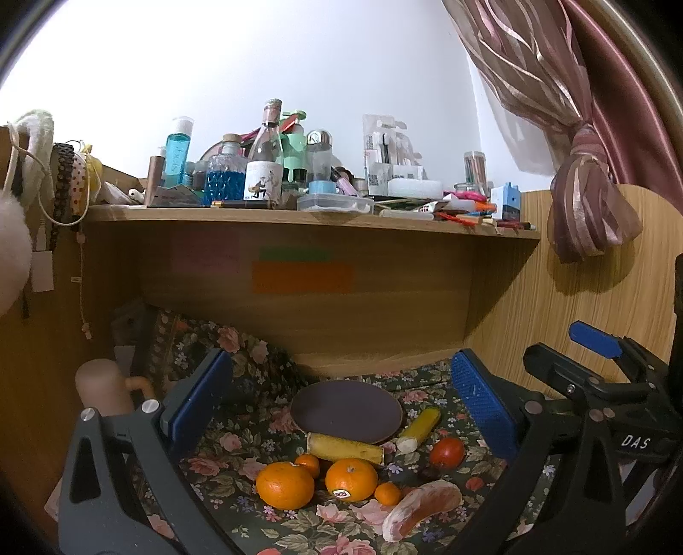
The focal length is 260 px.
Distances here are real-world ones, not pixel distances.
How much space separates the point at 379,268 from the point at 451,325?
0.253m

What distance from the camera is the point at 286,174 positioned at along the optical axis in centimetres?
37.9

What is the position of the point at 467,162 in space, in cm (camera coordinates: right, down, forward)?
(28.9, -26.1, 51.5)

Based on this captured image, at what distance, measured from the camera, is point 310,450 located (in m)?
0.287

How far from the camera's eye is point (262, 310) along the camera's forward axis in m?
0.515

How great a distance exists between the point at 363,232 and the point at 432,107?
39.0 cm

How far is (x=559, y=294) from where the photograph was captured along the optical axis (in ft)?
1.144

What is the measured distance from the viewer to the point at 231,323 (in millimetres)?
503

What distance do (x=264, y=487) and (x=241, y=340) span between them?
0.856ft

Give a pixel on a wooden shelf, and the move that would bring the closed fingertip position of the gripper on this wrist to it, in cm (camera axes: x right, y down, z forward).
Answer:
(298, 215), offset (-4.9, -10.4, 16.6)

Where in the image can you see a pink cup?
[102, 386]

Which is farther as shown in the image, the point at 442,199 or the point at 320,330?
the point at 320,330

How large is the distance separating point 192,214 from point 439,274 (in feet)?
1.733

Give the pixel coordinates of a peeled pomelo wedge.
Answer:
(422, 508)

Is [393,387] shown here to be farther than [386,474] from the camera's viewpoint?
Yes

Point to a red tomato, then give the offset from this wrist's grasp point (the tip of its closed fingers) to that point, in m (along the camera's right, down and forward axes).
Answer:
[446,452], offset (0.140, 0.201, 0.140)

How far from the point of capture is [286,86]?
463mm

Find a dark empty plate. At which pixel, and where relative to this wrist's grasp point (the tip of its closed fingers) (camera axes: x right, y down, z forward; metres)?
(347,410), offset (0.011, 0.211, 0.302)

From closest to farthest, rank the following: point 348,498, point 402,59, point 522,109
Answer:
point 348,498 < point 522,109 < point 402,59

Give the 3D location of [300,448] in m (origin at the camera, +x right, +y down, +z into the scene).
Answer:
(-0.061, 0.259, 0.328)

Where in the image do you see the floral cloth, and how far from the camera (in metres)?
(239, 482), 0.233 metres

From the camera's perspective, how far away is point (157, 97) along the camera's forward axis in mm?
390

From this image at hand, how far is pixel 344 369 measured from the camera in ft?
1.869
